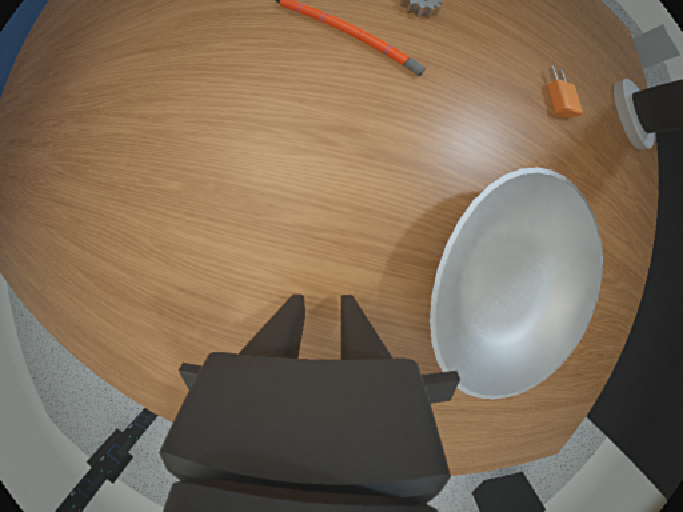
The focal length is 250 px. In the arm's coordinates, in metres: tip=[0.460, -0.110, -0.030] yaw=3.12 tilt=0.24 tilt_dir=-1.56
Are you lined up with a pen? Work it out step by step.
Pen: pixel (355, 34)
Going straight down, the gripper lands at: (324, 299)
Offset right in the picture ~ 0.019 m
Offset up in the picture ~ 0.180 m
Picture right, in the arm's axes = (cos(yaw), sin(yaw)) = (cos(3.12), sin(3.12)) = (-1.000, 0.022)
Picture up, in the arm's axes = (-sin(yaw), cos(yaw)) = (-0.022, -1.000)
Move = offset right * picture right + offset up * picture up = 0.019 * (-1.000, 0.022) + 0.180 * (-0.022, -1.000) = (-0.023, -0.180) m
Goal = tip + move = (0.460, -0.110) + (-0.023, -0.180) = (0.437, -0.290) m
Distance to move = sqrt((-0.023)**2 + (-0.180)**2) = 0.181 m
Lined up (within 0.02 m)? 0.181 >= 0.02, so no
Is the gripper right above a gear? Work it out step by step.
Gear: pixel (422, 7)
Going straight down, the gripper lands at: (324, 299)
Offset right in the picture ~ 0.067 m
Offset up in the picture ~ 0.214 m
Picture right, in the arm's axes = (cos(yaw), sin(yaw)) = (cos(3.12), sin(3.12)) = (-1.000, 0.022)
Picture up, in the arm's axes = (-sin(yaw), cos(yaw)) = (-0.022, -1.000)
Move = offset right * picture right + offset up * picture up = 0.067 * (-1.000, 0.022) + 0.214 * (-0.022, -1.000) = (-0.072, -0.213) m
Goal = tip + move = (0.460, -0.110) + (-0.072, -0.213) = (0.388, -0.323) m
Distance to move = sqrt((-0.072)**2 + (-0.213)**2) = 0.225 m
Lined up (within 0.02 m)? 0.225 >= 0.02, so no
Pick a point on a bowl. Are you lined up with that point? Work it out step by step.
Bowl: pixel (516, 284)
Going straight down, the gripper lands at: (324, 299)
Offset right in the picture ~ 0.139 m
Offset up in the picture ~ 0.009 m
Picture right, in the arm's axes = (cos(yaw), sin(yaw)) = (cos(3.12), sin(3.12)) = (-1.000, 0.022)
Picture up, in the arm's axes = (-sin(yaw), cos(yaw)) = (-0.022, -1.000)
Move = offset right * picture right + offset up * picture up = 0.139 * (-1.000, 0.022) + 0.009 * (-0.022, -1.000) = (-0.139, -0.006) m
Goal = tip + move = (0.460, -0.110) + (-0.139, -0.006) = (0.321, -0.116) m
Distance to move = sqrt((-0.139)**2 + (-0.006)**2) = 0.139 m
Lined up (within 0.02 m)? 0.139 >= 0.02, so no
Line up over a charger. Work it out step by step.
Charger: pixel (563, 95)
Going straight down, the gripper lands at: (324, 299)
Offset right in the picture ~ 0.187 m
Offset up in the picture ~ 0.162 m
Picture right, in the arm's axes = (cos(yaw), sin(yaw)) = (cos(3.12), sin(3.12)) = (-1.000, 0.022)
Picture up, in the arm's axes = (-sin(yaw), cos(yaw)) = (-0.022, -1.000)
Move = offset right * picture right + offset up * picture up = 0.187 * (-1.000, 0.022) + 0.162 * (-0.022, -1.000) = (-0.191, -0.158) m
Goal = tip + move = (0.460, -0.110) + (-0.191, -0.158) = (0.269, -0.268) m
Distance to move = sqrt((-0.191)**2 + (-0.158)**2) = 0.248 m
Already lined up (within 0.02 m)? 0.248 >= 0.02, so no
